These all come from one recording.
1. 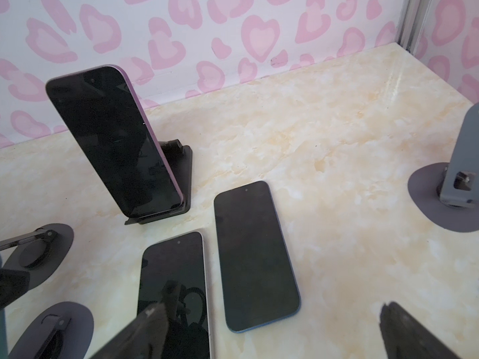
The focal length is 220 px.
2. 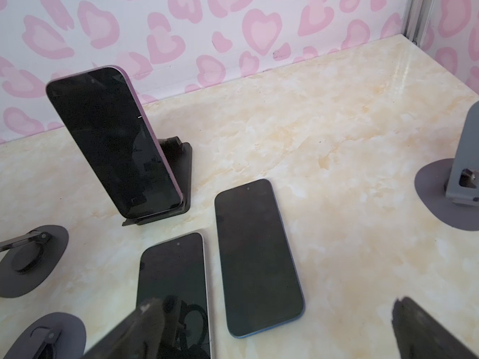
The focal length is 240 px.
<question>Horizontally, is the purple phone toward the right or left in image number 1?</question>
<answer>left</answer>
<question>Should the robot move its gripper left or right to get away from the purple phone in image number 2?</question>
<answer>right</answer>
